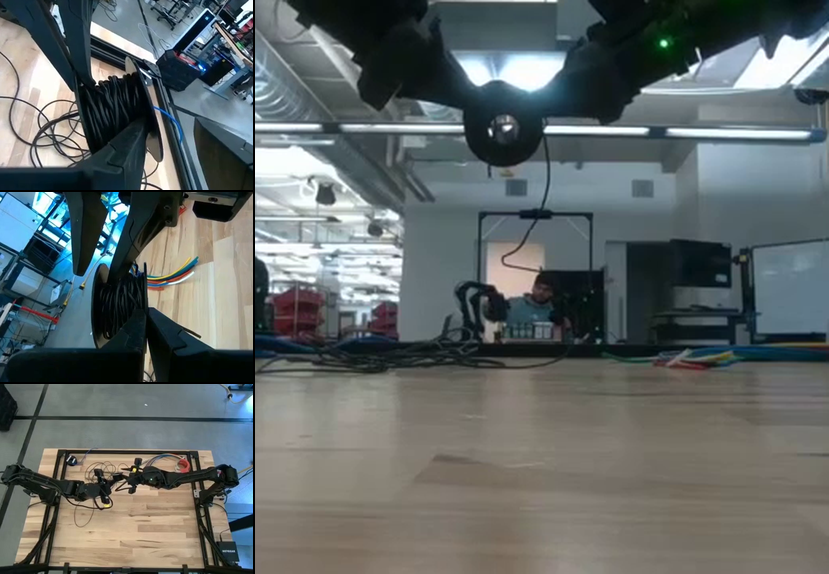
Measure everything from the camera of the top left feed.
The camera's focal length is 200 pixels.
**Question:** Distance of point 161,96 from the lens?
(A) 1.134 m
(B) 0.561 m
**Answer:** B

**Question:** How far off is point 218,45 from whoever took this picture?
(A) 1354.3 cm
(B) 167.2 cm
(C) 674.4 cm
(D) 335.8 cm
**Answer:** D

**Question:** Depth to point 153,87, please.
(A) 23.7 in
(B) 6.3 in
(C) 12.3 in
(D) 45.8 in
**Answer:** A

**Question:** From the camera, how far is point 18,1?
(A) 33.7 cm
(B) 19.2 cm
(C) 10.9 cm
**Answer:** C

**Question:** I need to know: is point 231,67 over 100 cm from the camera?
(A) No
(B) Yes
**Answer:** B

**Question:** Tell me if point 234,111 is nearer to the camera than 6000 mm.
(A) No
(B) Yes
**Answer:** B

